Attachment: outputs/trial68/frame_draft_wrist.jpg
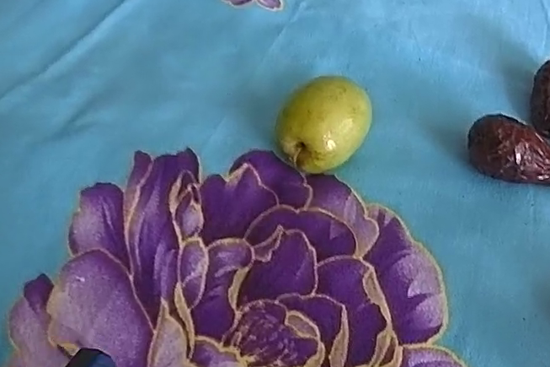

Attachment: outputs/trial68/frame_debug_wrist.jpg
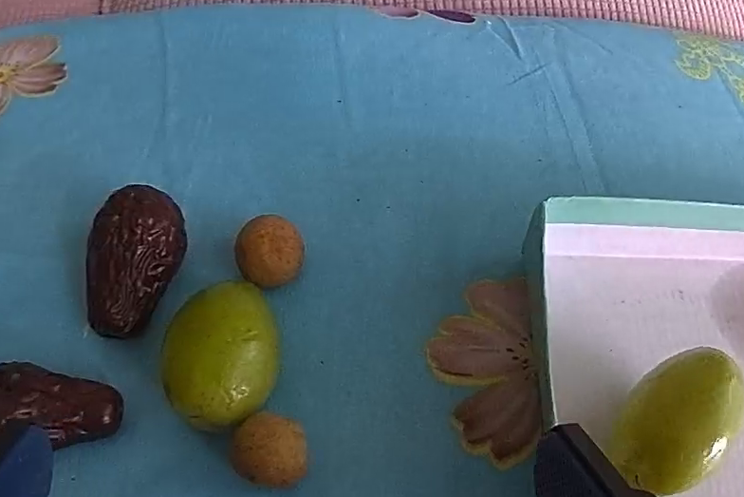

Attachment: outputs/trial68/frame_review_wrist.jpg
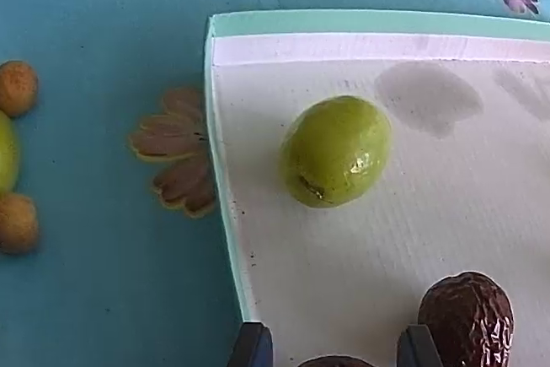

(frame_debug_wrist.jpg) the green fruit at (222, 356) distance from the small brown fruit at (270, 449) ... 3 cm.
